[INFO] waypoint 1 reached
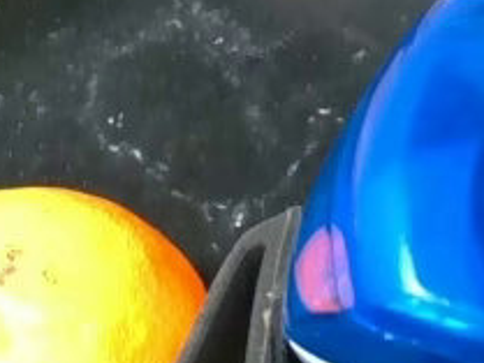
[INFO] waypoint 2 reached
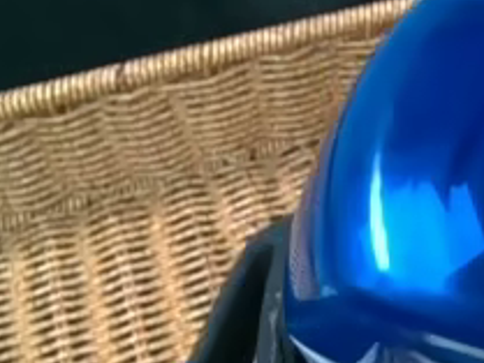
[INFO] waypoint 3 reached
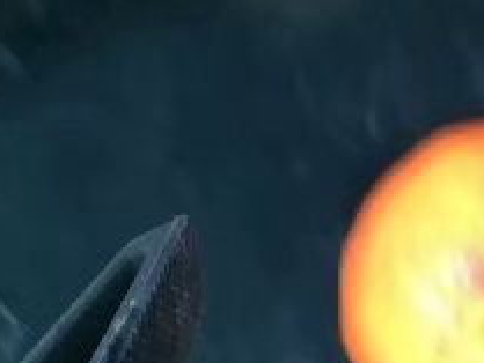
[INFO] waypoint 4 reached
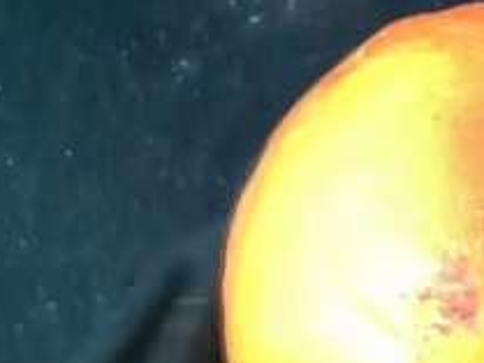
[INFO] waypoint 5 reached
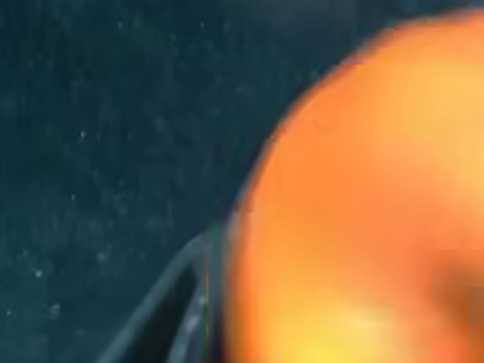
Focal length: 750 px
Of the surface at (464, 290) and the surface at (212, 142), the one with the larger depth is the surface at (212, 142).
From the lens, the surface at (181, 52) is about 146 mm away.
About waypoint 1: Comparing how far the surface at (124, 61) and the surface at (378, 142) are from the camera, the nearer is the surface at (378, 142).
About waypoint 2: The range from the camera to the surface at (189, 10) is 413 mm.
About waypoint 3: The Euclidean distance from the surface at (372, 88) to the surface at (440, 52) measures 21 mm.
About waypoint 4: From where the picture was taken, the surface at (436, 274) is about 66 mm away.
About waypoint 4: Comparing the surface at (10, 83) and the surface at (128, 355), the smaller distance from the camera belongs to the surface at (128, 355).
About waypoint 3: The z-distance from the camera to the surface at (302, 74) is 200 mm.
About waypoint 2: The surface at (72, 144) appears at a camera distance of 314 mm.
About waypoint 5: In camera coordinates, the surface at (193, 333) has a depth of 93 mm.
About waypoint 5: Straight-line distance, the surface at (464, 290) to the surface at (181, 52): 87 mm.
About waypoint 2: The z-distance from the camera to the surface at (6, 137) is 307 mm.
